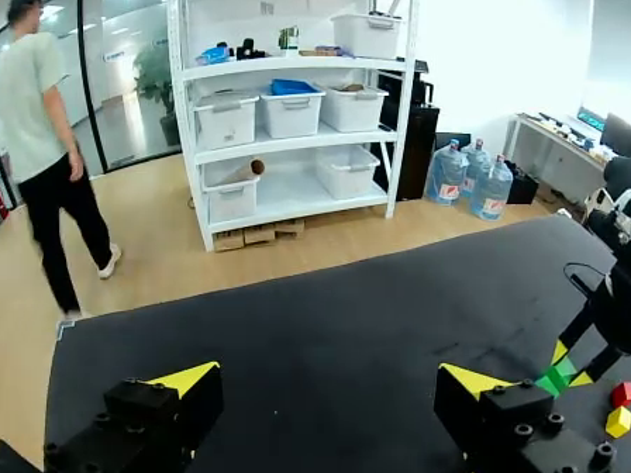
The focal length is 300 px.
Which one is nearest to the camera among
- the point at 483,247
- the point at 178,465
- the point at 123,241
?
the point at 178,465

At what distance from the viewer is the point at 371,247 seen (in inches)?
64.79

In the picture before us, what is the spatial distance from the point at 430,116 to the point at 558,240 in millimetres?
1414

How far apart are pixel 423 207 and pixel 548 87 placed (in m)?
2.017

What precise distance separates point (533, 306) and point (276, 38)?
175.8 centimetres

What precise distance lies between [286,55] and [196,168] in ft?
2.265

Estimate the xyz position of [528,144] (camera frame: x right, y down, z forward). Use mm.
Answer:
(2170, -1005, 2374)

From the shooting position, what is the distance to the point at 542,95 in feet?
6.655

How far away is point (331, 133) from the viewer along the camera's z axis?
1.480 meters

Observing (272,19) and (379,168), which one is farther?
(379,168)

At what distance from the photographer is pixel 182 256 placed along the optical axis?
1578 mm

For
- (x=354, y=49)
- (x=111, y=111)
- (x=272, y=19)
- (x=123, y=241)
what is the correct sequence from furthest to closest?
1. (x=111, y=111)
2. (x=123, y=241)
3. (x=272, y=19)
4. (x=354, y=49)

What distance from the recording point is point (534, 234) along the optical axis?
0.535 meters

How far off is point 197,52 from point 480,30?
2.045m

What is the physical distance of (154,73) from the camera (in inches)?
87.84

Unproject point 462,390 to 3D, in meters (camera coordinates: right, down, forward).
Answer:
(0.047, 0.049, 0.077)

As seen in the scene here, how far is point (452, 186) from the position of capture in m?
1.942

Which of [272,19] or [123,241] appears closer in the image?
[272,19]

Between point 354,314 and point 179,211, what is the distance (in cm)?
190.4

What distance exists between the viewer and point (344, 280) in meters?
0.424

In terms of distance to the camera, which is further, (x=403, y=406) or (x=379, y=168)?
(x=379, y=168)

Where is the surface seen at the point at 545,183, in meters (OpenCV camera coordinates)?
(2.574, -0.659, 2.572)

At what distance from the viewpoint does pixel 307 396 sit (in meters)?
0.284
